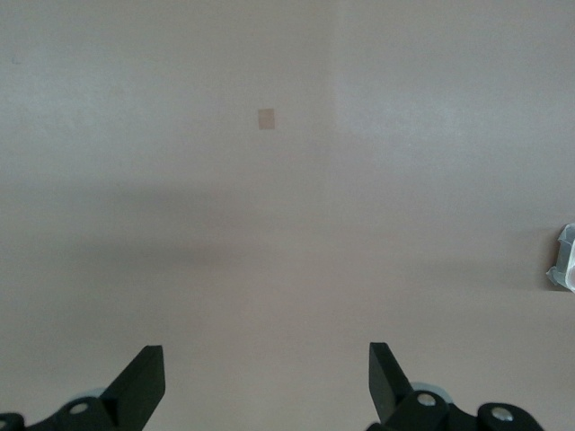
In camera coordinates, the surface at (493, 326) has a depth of 22.9 in.
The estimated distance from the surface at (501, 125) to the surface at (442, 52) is 5.6 in.
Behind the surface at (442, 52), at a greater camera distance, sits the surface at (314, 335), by 3.4 in.
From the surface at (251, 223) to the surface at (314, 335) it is 8.6 in.
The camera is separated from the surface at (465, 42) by 19.6 in.
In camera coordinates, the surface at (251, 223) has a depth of 21.6 in.
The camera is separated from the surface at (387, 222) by 21.6 in.
